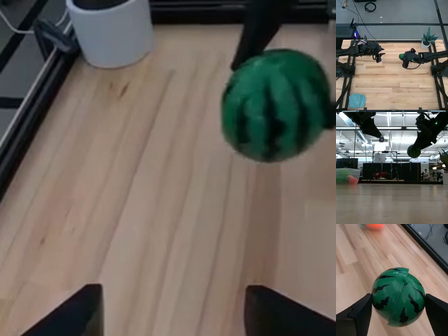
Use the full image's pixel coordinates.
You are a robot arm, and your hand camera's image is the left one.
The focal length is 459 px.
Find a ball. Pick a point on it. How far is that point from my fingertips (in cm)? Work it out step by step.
Where the fingertips would meet: pixel (178, 310), depth ≈ 11.0 cm
Ball: pixel (276, 106), depth ≈ 22.4 cm
Ahead = object depth − fingertip depth = 22.4 − 11.0 = 11.4 cm
Right of the fingertips ≈ 5.9 cm
Down from the fingertips ≈ -8.0 cm
Total distance = √(ahead² + right² + down²) = √(11.4² + 5.9² + (-8.0)²) = 15.1 cm
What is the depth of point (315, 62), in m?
0.232
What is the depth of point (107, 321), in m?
0.372
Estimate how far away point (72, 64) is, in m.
0.581
